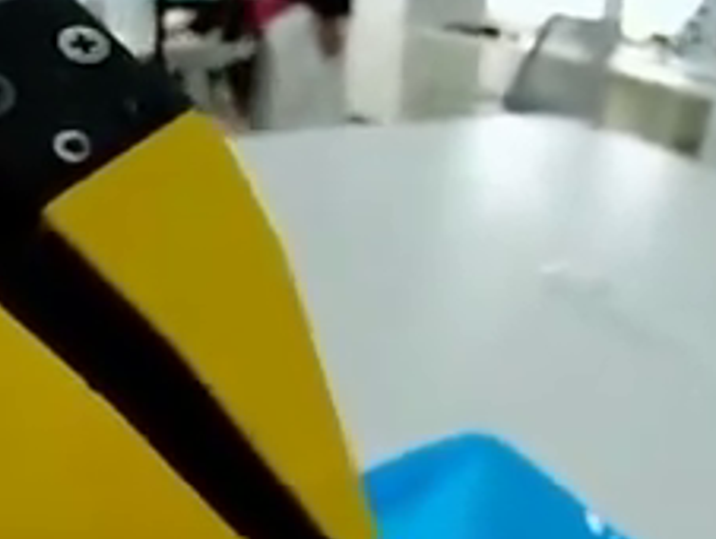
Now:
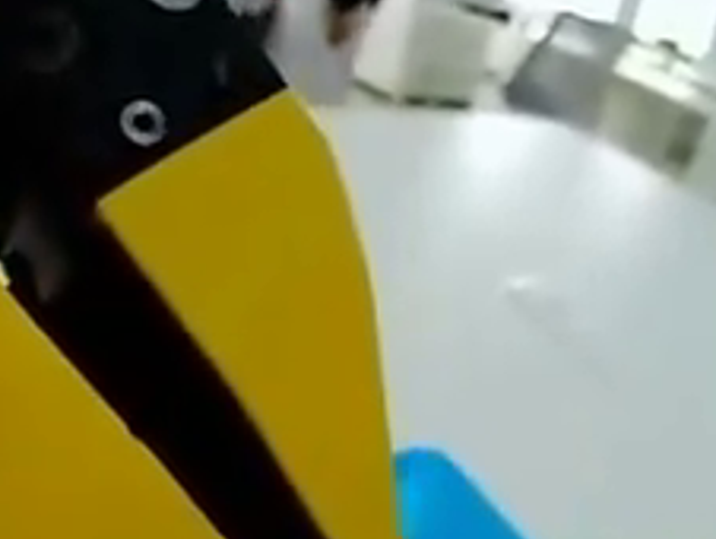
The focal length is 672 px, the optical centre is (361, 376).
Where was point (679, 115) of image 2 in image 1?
[681, 104]
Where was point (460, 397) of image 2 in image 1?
[508, 390]
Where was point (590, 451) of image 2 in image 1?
[656, 430]
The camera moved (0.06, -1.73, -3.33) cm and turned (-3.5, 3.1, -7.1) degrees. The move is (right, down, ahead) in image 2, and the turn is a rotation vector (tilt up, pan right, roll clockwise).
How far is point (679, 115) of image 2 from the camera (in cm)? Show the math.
Same point in image 1: (681, 104)
Lens distortion: too large to triangulate
Estimated depth ≈ 258.4 cm
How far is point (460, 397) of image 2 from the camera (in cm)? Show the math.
Same point in image 1: (508, 390)
Lens distortion: small
Corrected for the turn = (508, 390) rotated by (3.5, -3.1, 7.1) degrees = (470, 365)
Shift in y = 365 − 397 = -32 px
Pixels from centre = 365 − 376 = -11 px
Depth = (focal length × move down − pixels from centre × move ahead) ÷ shift = (672 × (-1.73) − (-11) × (-3.33)) ÷ (-32) = (-1162.56 − 36.63) ÷ (-32) = -1199.19 ÷ (-32) = 37.5 cm
